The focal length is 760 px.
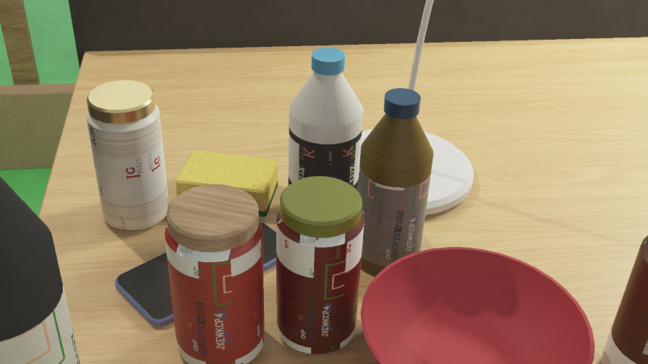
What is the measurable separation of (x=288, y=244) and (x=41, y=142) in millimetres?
2080

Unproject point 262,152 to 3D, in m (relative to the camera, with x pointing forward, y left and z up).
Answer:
(0.876, 0.070, 0.034)

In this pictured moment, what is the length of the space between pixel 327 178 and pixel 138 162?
0.205 m

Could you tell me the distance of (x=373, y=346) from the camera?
0.589 meters

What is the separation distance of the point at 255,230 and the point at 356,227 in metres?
0.075

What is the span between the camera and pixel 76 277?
0.693m

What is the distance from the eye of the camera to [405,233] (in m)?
0.678

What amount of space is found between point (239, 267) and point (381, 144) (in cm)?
17.0

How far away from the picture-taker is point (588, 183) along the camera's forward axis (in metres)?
0.847

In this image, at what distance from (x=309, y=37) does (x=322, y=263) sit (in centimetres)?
60.8

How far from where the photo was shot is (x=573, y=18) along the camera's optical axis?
1148 millimetres

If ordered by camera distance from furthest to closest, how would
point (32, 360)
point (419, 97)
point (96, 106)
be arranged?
point (96, 106) > point (419, 97) > point (32, 360)

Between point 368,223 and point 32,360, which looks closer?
point 32,360

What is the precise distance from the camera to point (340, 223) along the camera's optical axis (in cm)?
55.0

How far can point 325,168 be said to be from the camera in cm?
70.7

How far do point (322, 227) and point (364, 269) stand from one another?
0.571 ft

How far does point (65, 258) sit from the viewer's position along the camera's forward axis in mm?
713

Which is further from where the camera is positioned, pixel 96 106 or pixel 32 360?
pixel 96 106

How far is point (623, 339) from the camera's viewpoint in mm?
584

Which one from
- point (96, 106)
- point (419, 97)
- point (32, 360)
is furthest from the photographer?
point (96, 106)

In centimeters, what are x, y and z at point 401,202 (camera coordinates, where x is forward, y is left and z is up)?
(65.6, -6.6, -1.8)

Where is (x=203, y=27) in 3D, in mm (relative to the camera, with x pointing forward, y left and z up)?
(1078, 170, 218)
